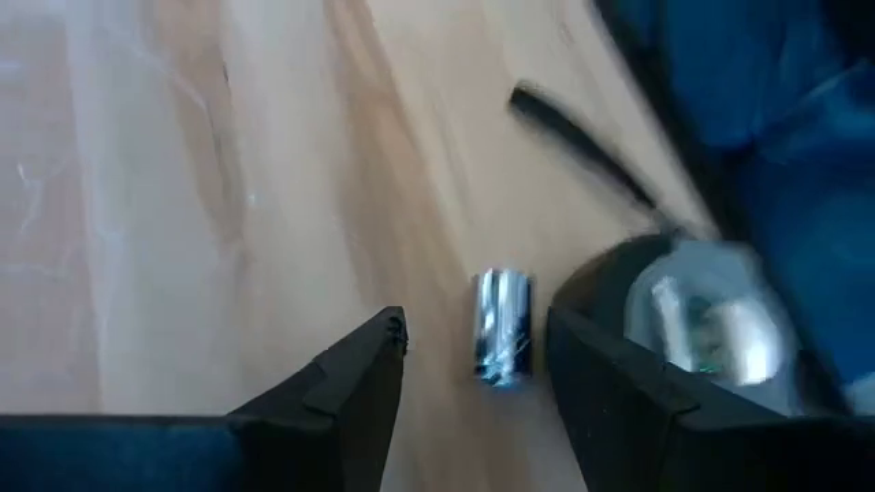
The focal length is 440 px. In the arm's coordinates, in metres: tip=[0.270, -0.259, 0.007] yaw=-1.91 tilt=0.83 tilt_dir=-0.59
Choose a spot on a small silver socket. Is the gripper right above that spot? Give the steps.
Small silver socket: pixel (499, 325)
Spot straight below the gripper: (478, 328)
Error right in the picture: about 0.005 m
Error up in the picture: about 0.001 m
Picture right, in the arm's axes = (cos(yaw), sin(yaw)) = (cos(-1.91), sin(-1.91)) = (-0.333, -0.943)
Picture up, in the arm's axes = (-sin(yaw), cos(yaw)) = (0.943, -0.333)
Move = error right * picture right + error up * picture up = 0.005 * (-0.333, -0.943) + 0.001 * (0.943, -0.333) = (-0.001, -0.005) m
New position = tip + move = (0.270, -0.259) + (-0.001, -0.005) = (0.269, -0.264) m
Length of the move = sqrt((-0.001)^2 + (-0.005)^2) = 0.005 m
Lined up (within 0.02 m)? 0.005 < 0.02, so yes
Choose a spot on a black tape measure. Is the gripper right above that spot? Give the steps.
Black tape measure: pixel (697, 328)
Spot straight below the gripper: (478, 328)
Error right in the picture: about 0.047 m
Error up in the picture: about -0.001 m
Picture right, in the arm's axes = (cos(yaw), sin(yaw)) = (cos(-1.91), sin(-1.91)) = (-0.333, -0.943)
Picture up, in the arm's axes = (-sin(yaw), cos(yaw)) = (0.943, -0.333)
Move = error right * picture right + error up * picture up = 0.047 * (-0.333, -0.943) + (-0.001) * (0.943, -0.333) = (-0.017, -0.044) m
New position = tip + move = (0.270, -0.259) + (-0.017, -0.044) = (0.253, -0.303) m
Length of the move = sqrt((-0.017)^2 + (-0.044)^2) = 0.047 m
Lined up (within 0.02 m)? 0.047 >= 0.02, so no
